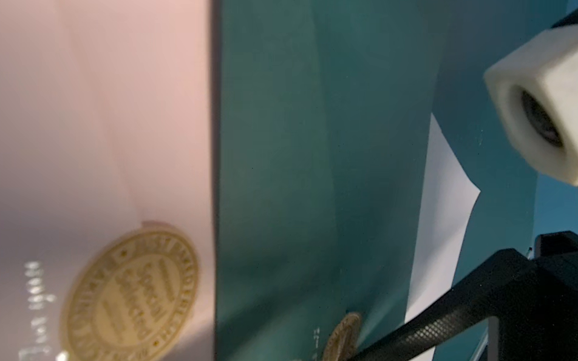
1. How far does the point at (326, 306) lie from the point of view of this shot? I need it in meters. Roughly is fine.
0.13
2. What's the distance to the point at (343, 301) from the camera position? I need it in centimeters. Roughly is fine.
14
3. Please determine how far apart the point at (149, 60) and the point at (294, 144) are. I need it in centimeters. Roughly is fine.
4
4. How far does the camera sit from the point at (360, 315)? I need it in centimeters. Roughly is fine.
15
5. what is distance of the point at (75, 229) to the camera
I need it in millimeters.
65
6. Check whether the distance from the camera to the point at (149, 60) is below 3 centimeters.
No.
